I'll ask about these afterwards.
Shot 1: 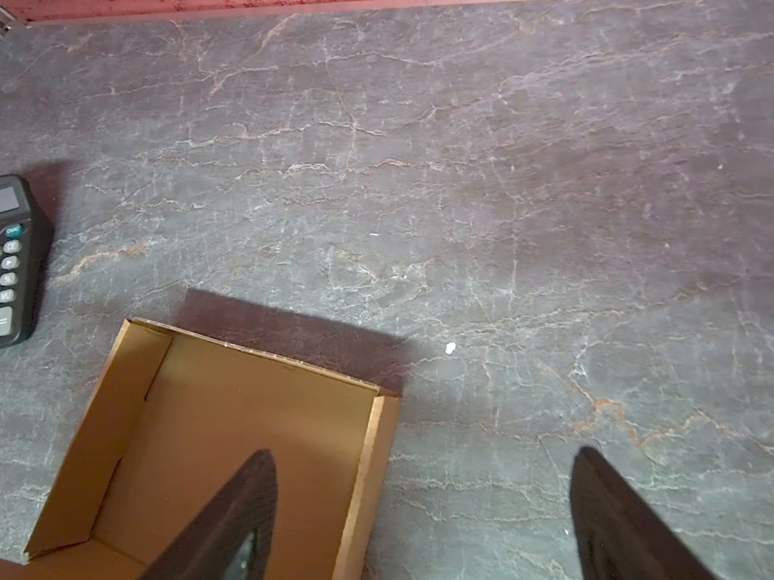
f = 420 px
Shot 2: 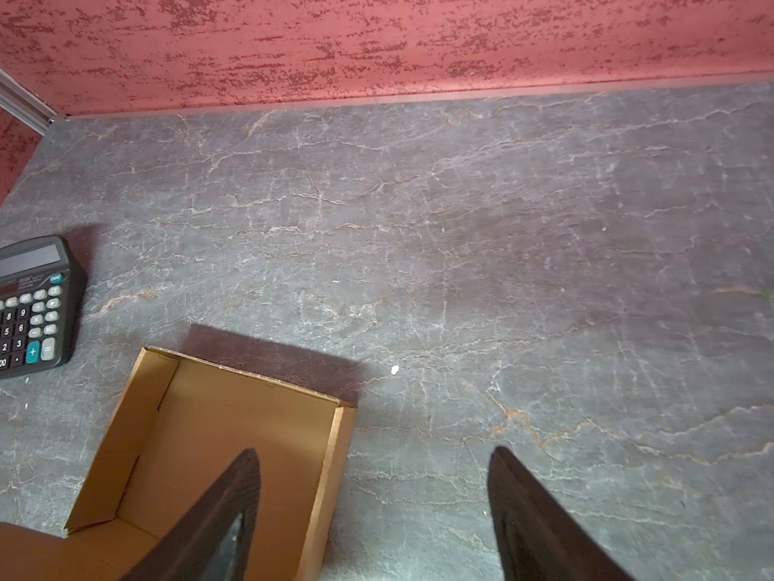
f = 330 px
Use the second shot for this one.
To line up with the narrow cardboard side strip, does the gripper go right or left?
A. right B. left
B.

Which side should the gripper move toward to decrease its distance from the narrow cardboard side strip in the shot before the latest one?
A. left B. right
A.

